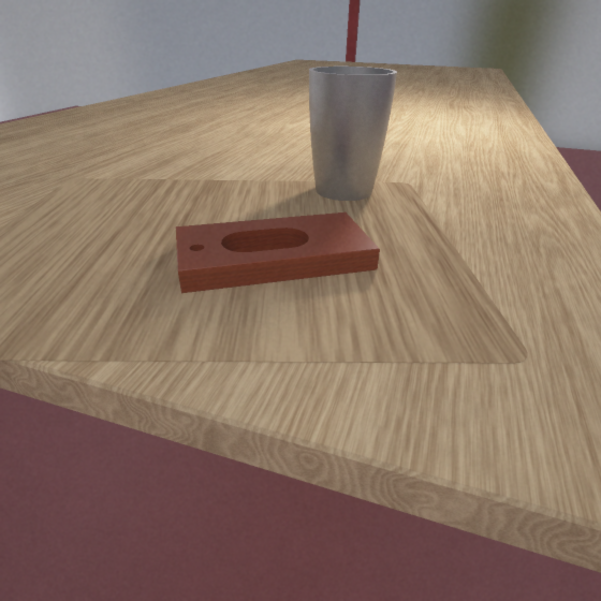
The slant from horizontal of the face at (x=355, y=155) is 84°.
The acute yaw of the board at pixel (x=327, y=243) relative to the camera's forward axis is 75°.
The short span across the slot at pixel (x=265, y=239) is 3.6 cm.
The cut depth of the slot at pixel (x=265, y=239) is 1.5 cm.
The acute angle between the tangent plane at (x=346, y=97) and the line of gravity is 2°.
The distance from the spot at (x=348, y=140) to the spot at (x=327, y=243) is 13.7 cm.
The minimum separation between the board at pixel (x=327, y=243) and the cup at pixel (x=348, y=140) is 7.1 cm.
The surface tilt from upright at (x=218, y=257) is 90°.
